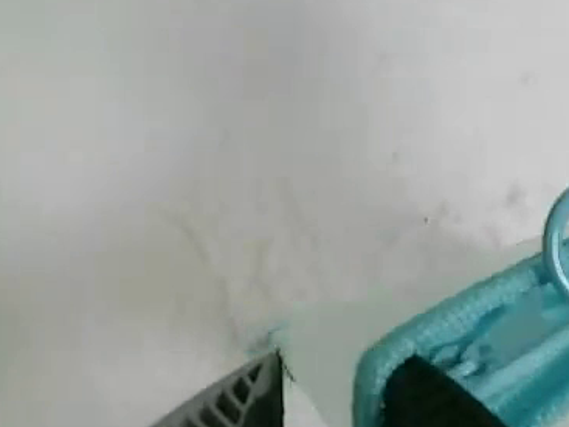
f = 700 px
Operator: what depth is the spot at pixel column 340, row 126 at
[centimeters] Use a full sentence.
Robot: Looking through the camera, the spot at pixel column 340, row 126 is about 34.3 centimeters away.
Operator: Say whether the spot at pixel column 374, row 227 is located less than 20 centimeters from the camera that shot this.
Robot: Nope.
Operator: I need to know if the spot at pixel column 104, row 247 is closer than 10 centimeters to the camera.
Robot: Nope.
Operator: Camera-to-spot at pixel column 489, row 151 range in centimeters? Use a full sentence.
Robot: The estimated depth of the spot at pixel column 489, row 151 from the camera is 33.4 centimeters.
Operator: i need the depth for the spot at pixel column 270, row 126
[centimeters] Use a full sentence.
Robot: In this image, the depth of the spot at pixel column 270, row 126 is roughly 34.4 centimeters.
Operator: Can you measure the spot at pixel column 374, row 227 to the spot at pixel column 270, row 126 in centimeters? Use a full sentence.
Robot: The distance separating the spot at pixel column 374, row 227 and the spot at pixel column 270, row 126 is roughly 7.3 centimeters.
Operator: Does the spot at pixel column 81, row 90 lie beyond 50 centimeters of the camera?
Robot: Nope.
